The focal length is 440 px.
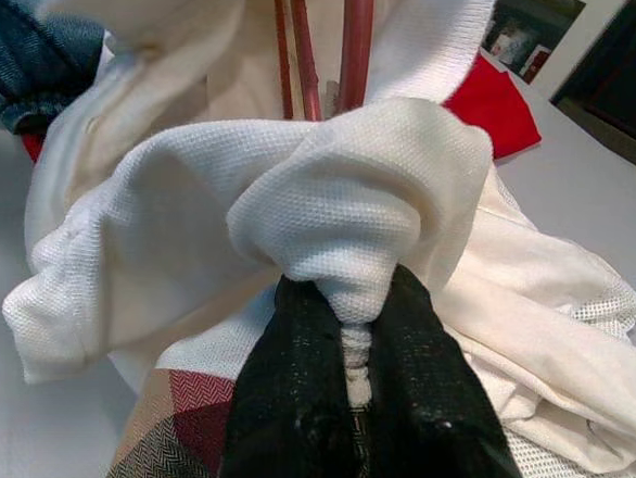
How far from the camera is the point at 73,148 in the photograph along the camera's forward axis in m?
0.141

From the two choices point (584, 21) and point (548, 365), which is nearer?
point (548, 365)

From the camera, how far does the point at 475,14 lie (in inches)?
3.65

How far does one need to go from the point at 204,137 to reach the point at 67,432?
0.149 metres

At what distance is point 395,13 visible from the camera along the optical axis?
9.9 cm

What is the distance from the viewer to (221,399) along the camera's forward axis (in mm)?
87

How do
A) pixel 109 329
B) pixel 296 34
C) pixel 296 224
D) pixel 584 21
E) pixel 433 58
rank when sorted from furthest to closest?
pixel 584 21 > pixel 296 34 > pixel 109 329 > pixel 433 58 > pixel 296 224

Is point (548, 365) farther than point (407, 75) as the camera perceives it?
Yes

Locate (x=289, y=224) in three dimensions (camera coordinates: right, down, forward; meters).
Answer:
(-0.005, -0.002, 0.068)

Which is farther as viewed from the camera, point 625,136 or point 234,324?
point 625,136

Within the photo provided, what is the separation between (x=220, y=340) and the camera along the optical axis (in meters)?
0.099

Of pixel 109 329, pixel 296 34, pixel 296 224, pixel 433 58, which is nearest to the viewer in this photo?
pixel 296 224

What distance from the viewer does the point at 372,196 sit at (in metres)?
0.066

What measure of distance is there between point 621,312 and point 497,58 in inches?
43.53

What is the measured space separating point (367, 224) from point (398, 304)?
15 millimetres

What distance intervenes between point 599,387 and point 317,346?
0.152 metres

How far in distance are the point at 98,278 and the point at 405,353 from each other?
86 millimetres

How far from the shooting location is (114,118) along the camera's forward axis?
14.3 cm

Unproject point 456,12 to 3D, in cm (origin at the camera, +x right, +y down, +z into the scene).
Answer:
(3.0, -4.9, 9.3)

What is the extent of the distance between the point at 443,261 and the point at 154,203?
70 mm

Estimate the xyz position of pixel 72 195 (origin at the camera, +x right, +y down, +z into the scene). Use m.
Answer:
(-0.082, -0.015, 0.142)

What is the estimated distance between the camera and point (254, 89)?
6.82 inches

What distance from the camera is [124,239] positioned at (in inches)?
4.38
